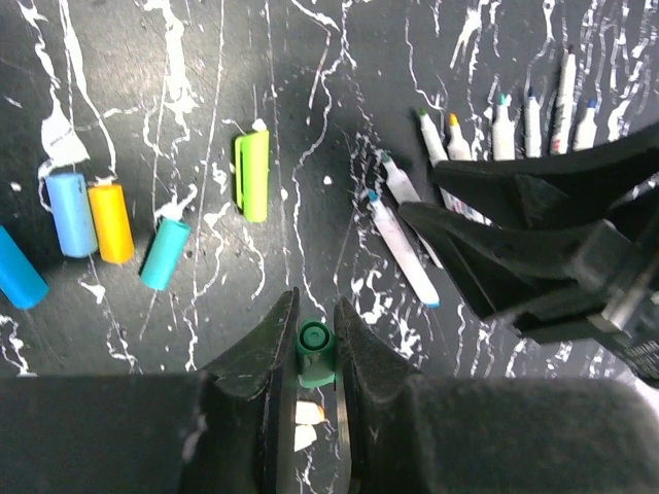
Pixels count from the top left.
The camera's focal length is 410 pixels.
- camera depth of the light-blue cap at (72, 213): 0.150 metres.
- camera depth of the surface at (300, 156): 0.205 metres.
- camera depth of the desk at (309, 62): 0.191 metres.
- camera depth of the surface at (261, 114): 0.186 metres.
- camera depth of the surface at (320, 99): 0.201 metres.
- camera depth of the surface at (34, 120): 0.142 metres.
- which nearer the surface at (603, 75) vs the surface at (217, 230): The surface at (217, 230).
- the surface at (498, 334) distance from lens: 0.381 metres.
